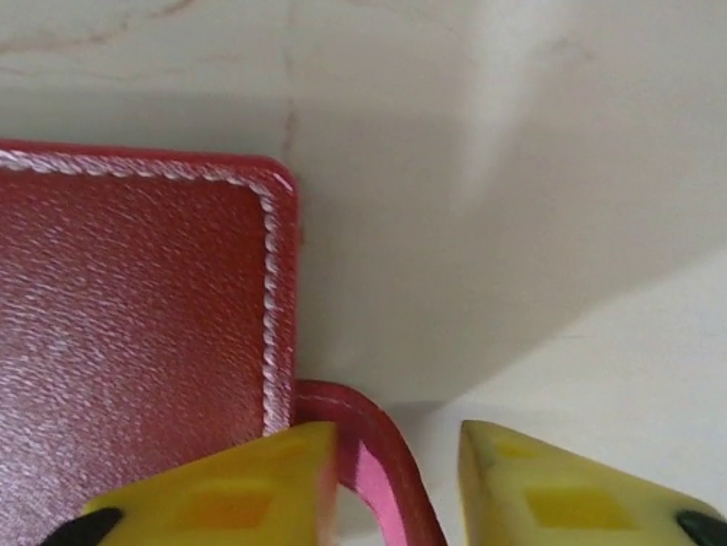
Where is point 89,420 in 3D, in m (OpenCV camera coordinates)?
(-0.041, 0.022, 0.088)

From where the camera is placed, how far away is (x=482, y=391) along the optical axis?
10.1cm

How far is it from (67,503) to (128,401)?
2.4 cm

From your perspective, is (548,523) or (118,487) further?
(118,487)

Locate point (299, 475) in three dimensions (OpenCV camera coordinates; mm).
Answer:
(-8, 26, 74)

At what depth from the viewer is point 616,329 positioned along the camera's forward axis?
0.097 m

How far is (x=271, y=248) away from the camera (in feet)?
0.248

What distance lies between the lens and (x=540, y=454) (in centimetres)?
7.8

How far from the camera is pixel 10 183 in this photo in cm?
7.2

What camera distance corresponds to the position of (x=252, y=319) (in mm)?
80

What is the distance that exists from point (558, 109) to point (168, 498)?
7.1 cm

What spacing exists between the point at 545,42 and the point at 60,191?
0.065m

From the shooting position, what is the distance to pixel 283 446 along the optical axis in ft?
0.271

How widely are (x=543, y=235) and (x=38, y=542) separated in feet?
0.322

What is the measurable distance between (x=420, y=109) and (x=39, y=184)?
0.049 m

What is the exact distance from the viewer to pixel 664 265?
0.091 metres

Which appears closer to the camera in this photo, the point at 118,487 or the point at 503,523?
the point at 503,523

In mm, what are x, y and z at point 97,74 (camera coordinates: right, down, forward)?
(-33, -25, 70)

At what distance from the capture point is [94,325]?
0.265 feet
